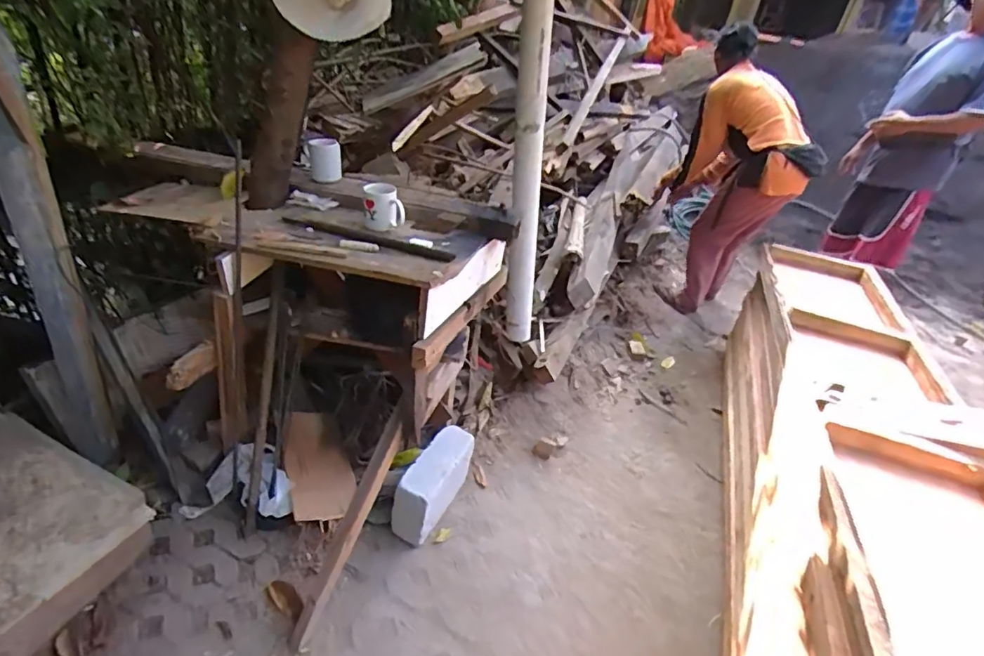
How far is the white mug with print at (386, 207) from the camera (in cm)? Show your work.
Edge pixels: (383, 182), (383, 231)
Actual span ~ 12.2 cm
Apparent span = 231 - 182 = 49 px
Focal length ~ 540 px
Depth = focal length * actual span / apparent span = 540 * 12.2 / 49 = 134.4 cm
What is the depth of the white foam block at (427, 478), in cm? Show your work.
Edge pixels: (466, 430), (396, 535)
Actual span ~ 34.8 cm
Apparent span = sqrt((466 - 396)**2 + (535 - 430)**2) = 126 px
Depth = focal length * actual span / apparent span = 540 * 34.8 / 126 = 149.1 cm
